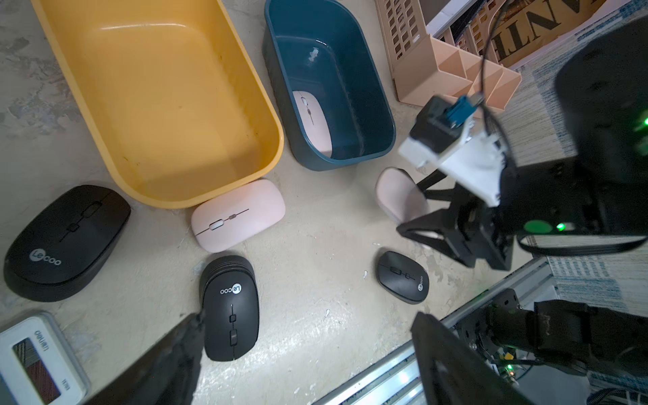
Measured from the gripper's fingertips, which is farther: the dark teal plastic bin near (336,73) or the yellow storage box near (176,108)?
the dark teal plastic bin

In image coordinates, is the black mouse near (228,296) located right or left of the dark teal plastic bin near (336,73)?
left

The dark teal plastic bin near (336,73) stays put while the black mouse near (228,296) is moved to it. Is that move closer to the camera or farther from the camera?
farther

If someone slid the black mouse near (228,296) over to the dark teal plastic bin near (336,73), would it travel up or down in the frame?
up

